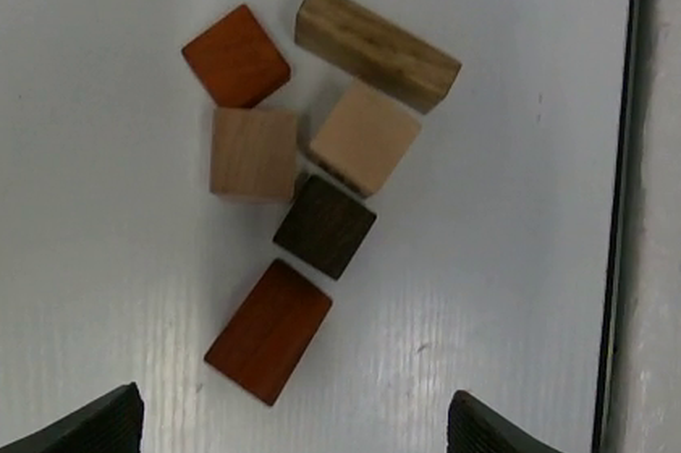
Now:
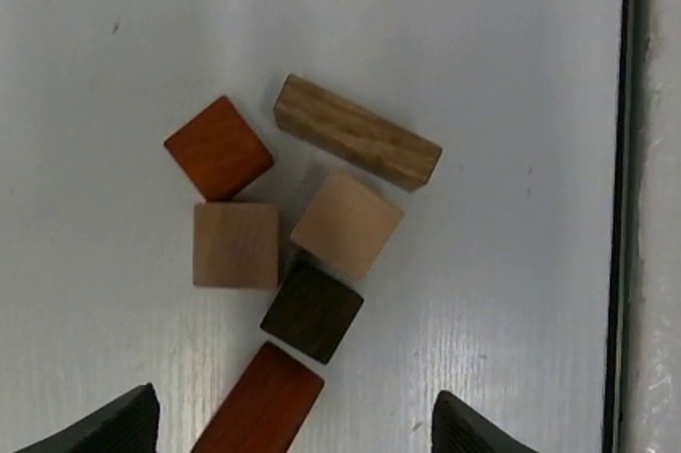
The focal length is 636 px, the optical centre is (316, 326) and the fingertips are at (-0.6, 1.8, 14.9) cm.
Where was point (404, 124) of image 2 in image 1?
[425, 38]
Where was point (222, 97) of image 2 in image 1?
[242, 6]
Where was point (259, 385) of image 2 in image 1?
[270, 298]
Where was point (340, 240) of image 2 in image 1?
[356, 153]
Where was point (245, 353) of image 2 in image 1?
[256, 266]
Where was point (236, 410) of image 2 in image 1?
[249, 320]
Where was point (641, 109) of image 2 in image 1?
[648, 41]
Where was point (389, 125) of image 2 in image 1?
[410, 37]
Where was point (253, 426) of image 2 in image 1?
[265, 335]
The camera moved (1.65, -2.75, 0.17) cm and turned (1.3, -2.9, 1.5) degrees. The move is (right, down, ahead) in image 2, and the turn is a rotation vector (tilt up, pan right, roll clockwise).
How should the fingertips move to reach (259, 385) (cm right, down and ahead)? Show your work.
Same point in image 1: (270, 298)
Lens distortion: small
Corrected for the turn = (270, 298) rotated by (-1.3, 2.9, -1.5) degrees = (302, 313)
Parallax in y = 313 - 385 = -72 px
Pixels from centre = 313 - 326 = -13 px
Depth = (focal length · move down - pixels from centre · move ahead) / parallax = (636 · (-2.75) - (-13) · 0.17) / (-72) = (-1749 - (-2.21)) / (-72) = -1746.79 / (-72) = 24.3 cm
Right of the camera = (x - centre x) · depth / focal length = (259 - 316) · 24.3 / 636 = -2.2 cm
Down from the camera = (y - centre y) · depth / focal length = (385 - 326) · 24.3 / 636 = 2.3 cm
Offset = (right, down, depth) - fingertips = (-2.2, 2.3, 24.3) - (-0.6, 1.8, 14.9) = (-1.6, 0.5, 9.4) cm
Is that point where the fingertips would close? no
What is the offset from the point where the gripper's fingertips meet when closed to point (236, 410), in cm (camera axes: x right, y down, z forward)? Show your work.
Same point in image 1: (249, 320)
Lens distortion: small
Corrected for the turn = (249, 320) rotated by (-1.3, 2.9, -1.5) degrees = (281, 336)
Parallax in y = 336 - 410 = -74 px
Pixels from centre = 336 - 326 = 10 px
Depth = (focal length · move down - pixels from centre · move ahead) / parallax = (636 · (-2.75) - 10 · 0.17) / (-74) = (-1749 - 1.7) / (-74) = -1750.7 / (-74) = 23.7 cm
Right of the camera = (x - centre x) · depth / focal length = (236 - 316) · 23.7 / 636 = -3.0 cm
Down from the camera = (y - centre y) · depth / focal length = (410 - 326) · 23.7 / 636 = 3.1 cm
Offset = (right, down, depth) - fingertips = (-3.0, 3.1, 23.7) - (-0.6, 1.8, 14.9) = (-2.4, 1.3, 8.8) cm
Is that point where the fingertips would close? no
